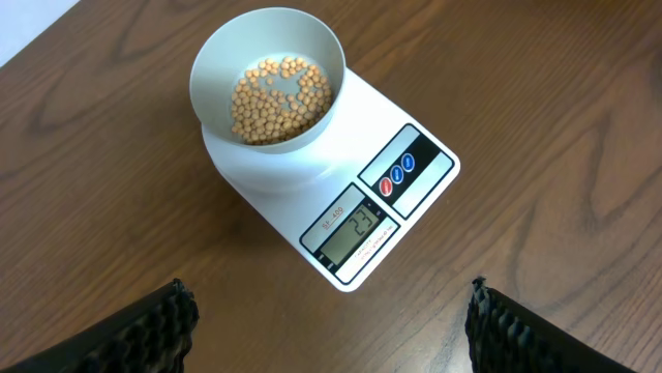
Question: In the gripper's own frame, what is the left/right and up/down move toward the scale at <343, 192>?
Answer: right by 0.3 inches, then down by 2.3 inches

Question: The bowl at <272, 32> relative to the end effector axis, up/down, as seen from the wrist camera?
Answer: up by 2.5 inches

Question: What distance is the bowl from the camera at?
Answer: 11.0 inches

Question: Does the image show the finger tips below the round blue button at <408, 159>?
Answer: yes

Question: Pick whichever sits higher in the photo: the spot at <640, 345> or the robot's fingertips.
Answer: the robot's fingertips

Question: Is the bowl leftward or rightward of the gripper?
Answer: left

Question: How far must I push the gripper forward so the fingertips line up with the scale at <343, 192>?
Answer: 7.3 inches

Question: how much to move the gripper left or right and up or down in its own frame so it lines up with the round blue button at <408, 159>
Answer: right by 2.5 inches, then down by 1.4 inches

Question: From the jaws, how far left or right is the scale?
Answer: right by 0.3 inches

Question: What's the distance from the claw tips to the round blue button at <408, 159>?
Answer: 8.4 inches

